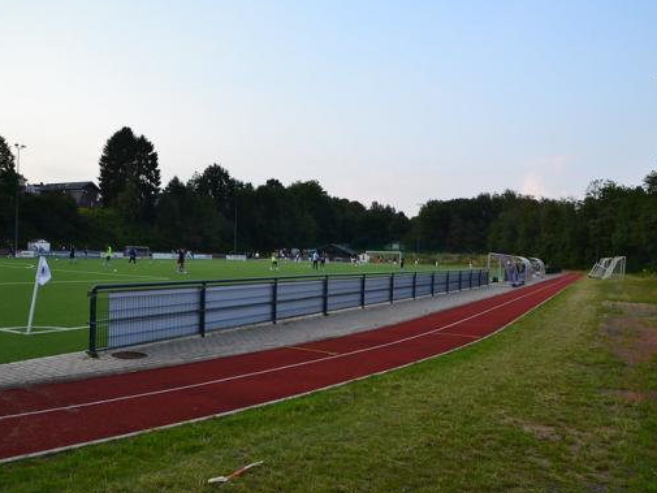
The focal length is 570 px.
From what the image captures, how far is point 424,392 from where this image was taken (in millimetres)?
7708

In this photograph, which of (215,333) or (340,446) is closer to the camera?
(340,446)

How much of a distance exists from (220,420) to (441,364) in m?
4.96

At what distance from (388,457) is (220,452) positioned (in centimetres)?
154

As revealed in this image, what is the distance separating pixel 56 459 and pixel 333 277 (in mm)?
13536

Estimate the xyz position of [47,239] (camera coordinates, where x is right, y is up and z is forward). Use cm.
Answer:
(-3648, 83, 7453)

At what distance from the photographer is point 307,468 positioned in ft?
15.8

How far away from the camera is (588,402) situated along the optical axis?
23.9 feet

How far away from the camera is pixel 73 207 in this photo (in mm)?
79725

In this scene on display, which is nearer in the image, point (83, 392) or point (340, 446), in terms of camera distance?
point (340, 446)

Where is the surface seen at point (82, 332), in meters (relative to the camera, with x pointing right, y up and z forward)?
(-5.46, -1.91, 12.74)

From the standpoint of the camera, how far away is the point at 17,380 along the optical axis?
801 centimetres

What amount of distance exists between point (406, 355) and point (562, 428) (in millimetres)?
5351

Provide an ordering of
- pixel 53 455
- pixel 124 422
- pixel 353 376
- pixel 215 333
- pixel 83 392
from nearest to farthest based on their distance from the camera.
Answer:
1. pixel 53 455
2. pixel 124 422
3. pixel 83 392
4. pixel 353 376
5. pixel 215 333

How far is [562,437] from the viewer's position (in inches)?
230

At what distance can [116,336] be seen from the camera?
10650 millimetres

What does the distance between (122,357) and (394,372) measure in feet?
15.6

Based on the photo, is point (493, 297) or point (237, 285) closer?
point (237, 285)

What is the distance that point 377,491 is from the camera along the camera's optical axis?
4397 millimetres

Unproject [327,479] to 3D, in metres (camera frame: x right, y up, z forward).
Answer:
(-0.01, -1.87, 4.59)

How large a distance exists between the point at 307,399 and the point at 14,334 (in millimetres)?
7590

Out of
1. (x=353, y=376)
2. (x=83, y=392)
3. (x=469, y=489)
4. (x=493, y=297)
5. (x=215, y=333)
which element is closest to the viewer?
(x=469, y=489)

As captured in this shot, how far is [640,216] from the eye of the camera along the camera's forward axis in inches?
3059
